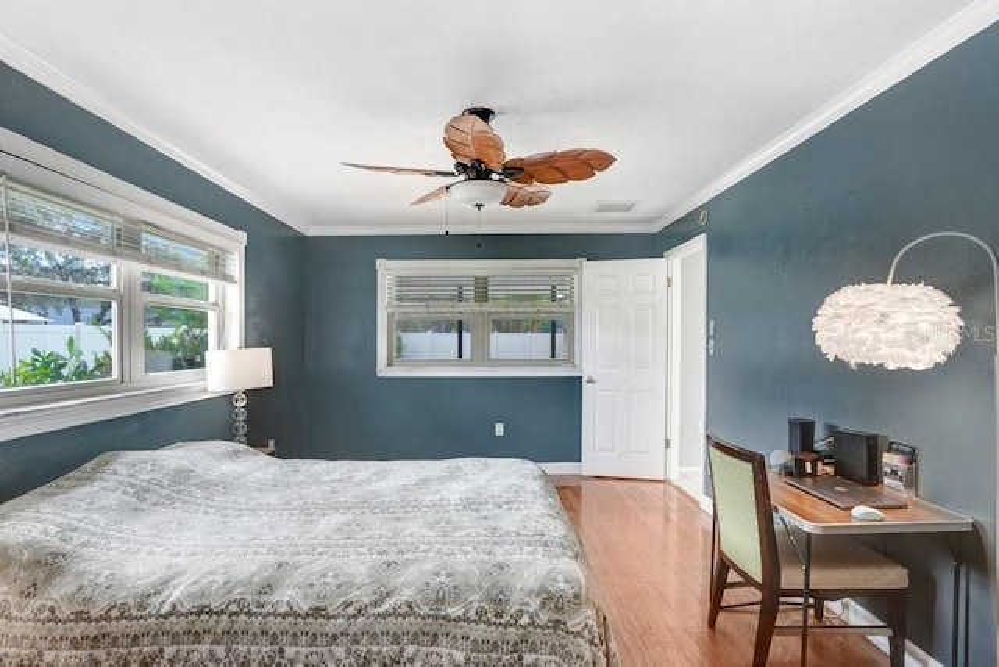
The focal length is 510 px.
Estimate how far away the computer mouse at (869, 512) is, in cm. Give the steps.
Edges: (850, 511), (885, 517)
Real size ≈ 12.6 cm
Size in pixels = √((885 − 850)² + (517 − 511)²) = 36 px
Depth = focal length × real size / size in pixels = 510 × 12.6 / 36 = 178.5 cm
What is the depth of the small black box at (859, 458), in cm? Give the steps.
Edges: (858, 430), (858, 483)
Real size ≈ 23.2 cm
Size in pixels = 483 − 430 = 53 px
Depth = focal length × real size / size in pixels = 510 × 23.2 / 53 = 223.2 cm
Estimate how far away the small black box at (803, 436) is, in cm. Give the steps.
Edges: (801, 417), (801, 453)
Real size ≈ 17.5 cm
Size in pixels = 453 − 417 = 36 px
Depth = focal length × real size / size in pixels = 510 × 17.5 / 36 = 247.9 cm
